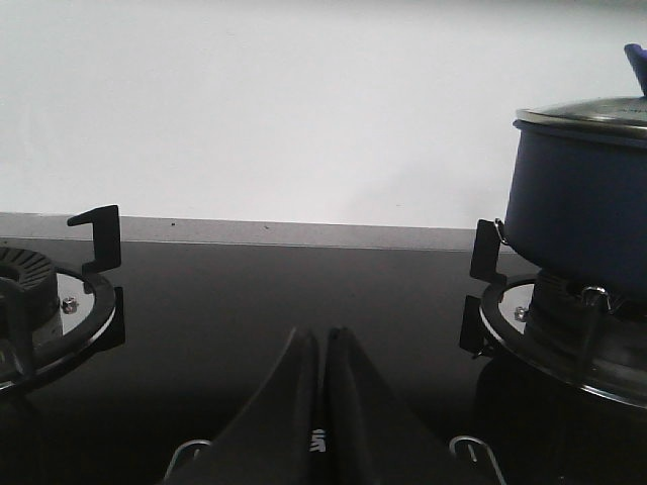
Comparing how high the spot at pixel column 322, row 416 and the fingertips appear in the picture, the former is lower.
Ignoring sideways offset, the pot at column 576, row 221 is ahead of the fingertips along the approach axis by 0.166 meters.
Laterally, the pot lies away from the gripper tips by 0.145 meters to the right.
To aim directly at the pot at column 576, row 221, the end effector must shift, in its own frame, down.
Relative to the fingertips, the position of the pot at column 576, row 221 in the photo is higher.
